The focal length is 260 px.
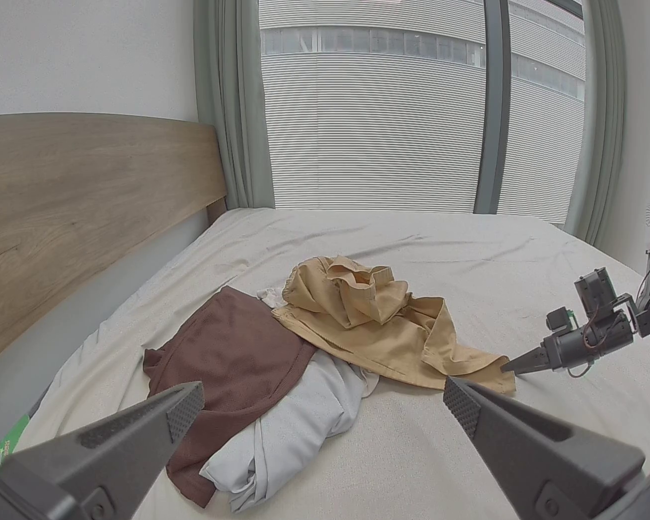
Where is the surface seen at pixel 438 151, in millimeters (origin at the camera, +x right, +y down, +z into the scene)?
(686, -650, 1414)

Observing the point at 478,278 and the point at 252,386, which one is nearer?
the point at 252,386

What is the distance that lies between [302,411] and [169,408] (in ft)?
0.90

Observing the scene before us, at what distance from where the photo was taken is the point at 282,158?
139.7 centimetres

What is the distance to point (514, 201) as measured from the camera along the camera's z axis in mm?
1445

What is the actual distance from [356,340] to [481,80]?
1.73 meters

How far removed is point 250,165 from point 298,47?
2.355 ft

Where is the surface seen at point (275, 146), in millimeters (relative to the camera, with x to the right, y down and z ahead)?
(-275, -641, 1370)

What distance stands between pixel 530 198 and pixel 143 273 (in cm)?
212.6

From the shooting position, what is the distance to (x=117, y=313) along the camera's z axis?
1.653ft

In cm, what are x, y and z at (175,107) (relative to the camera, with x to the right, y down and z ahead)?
(-65.1, -67.0, 92.9)

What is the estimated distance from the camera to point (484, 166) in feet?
4.66

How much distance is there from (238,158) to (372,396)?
1.27 meters

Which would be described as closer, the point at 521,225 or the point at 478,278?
the point at 478,278

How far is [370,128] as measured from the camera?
1352mm

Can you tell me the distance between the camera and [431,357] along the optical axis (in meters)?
0.42

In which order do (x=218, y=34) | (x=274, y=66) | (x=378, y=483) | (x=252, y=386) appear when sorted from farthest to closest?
(x=274, y=66), (x=218, y=34), (x=252, y=386), (x=378, y=483)

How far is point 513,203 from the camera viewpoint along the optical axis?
1.45m

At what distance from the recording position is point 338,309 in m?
0.46

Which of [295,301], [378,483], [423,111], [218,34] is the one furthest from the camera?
[423,111]

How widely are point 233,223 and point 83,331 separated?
0.77m

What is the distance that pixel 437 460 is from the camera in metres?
0.27
